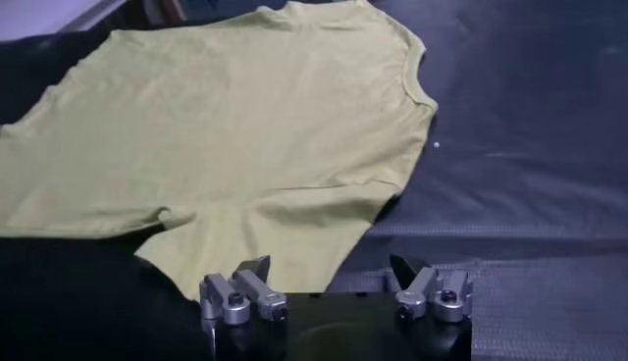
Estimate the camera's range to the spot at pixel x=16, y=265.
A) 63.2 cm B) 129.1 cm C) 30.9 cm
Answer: C
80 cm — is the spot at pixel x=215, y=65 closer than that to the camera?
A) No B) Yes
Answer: B
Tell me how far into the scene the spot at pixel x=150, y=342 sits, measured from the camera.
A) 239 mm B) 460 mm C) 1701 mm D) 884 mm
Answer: A
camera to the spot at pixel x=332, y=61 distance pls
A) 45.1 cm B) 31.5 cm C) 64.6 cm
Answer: A
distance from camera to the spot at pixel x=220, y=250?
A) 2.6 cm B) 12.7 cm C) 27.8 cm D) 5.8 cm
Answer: C
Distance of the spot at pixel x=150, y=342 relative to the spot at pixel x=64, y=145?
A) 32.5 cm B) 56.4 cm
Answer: A
